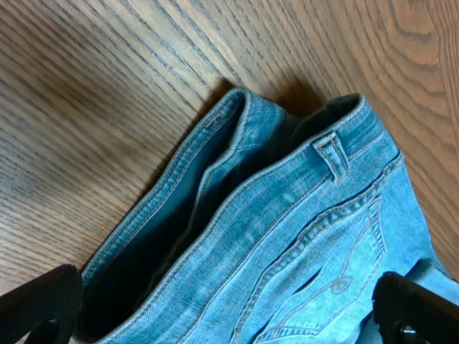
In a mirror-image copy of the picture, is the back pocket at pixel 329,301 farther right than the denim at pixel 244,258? No.
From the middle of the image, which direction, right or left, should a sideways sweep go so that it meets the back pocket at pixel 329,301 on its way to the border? Right.
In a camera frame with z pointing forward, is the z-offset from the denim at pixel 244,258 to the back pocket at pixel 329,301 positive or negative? Positive.
